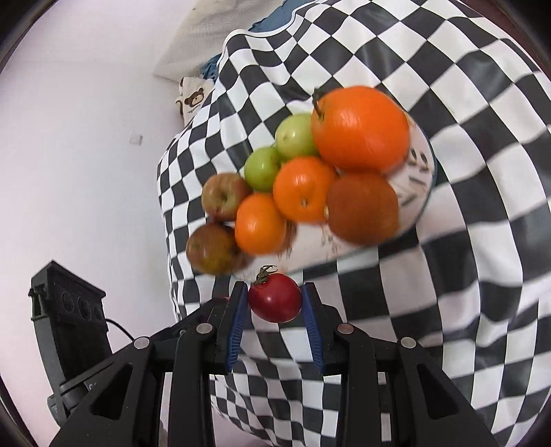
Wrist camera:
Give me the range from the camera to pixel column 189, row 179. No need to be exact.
approximately 334 millimeters
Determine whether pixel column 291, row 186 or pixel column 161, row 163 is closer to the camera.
pixel column 291, row 186
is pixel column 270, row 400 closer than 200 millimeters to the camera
no
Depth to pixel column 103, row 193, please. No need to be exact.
approximately 864 millimeters
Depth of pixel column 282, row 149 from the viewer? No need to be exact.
approximately 189 millimeters
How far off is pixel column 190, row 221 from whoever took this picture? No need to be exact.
approximately 331 millimeters
